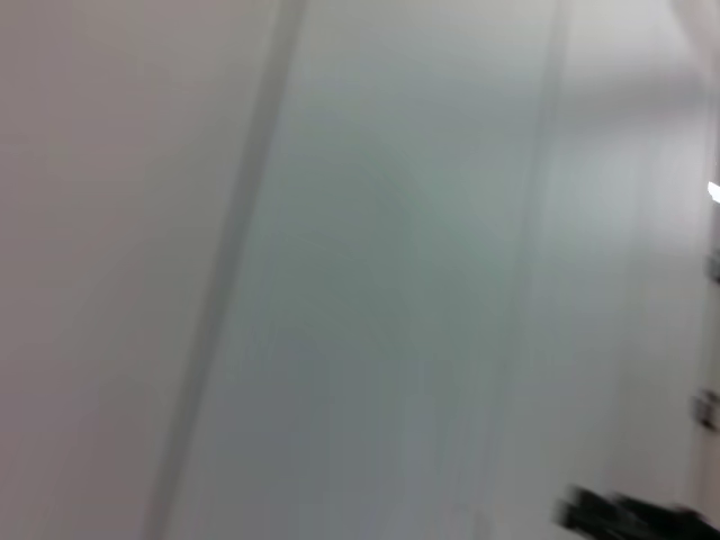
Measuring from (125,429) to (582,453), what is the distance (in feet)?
1.67

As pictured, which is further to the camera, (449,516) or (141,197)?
(449,516)

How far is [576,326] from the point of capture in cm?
67.5

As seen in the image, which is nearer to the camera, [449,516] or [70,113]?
[70,113]

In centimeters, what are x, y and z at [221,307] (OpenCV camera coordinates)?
(-6.9, 1.8, 36.2)

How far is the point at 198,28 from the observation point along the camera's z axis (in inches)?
13.88

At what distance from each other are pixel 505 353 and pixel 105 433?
0.35 m

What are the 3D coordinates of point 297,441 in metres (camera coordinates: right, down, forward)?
(-0.032, 0.099, 0.403)

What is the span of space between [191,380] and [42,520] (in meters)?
0.09

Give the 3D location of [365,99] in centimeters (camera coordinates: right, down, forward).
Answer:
(0.8, -11.2, 44.2)

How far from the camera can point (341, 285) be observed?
0.43 m

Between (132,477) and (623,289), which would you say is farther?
(623,289)

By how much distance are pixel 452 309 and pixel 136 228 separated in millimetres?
265

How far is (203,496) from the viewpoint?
357 millimetres

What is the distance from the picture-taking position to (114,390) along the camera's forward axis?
0.32 metres

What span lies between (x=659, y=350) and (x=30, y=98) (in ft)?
2.52

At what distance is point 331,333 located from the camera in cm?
42.2

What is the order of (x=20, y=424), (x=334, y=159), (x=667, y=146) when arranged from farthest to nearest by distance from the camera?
(x=667, y=146)
(x=334, y=159)
(x=20, y=424)

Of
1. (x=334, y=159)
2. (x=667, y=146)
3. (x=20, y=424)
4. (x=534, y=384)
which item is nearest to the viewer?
(x=20, y=424)

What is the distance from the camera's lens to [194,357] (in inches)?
13.86

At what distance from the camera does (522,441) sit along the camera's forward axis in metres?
0.60

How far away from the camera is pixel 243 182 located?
1.222 feet

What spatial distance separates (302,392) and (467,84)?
273 millimetres
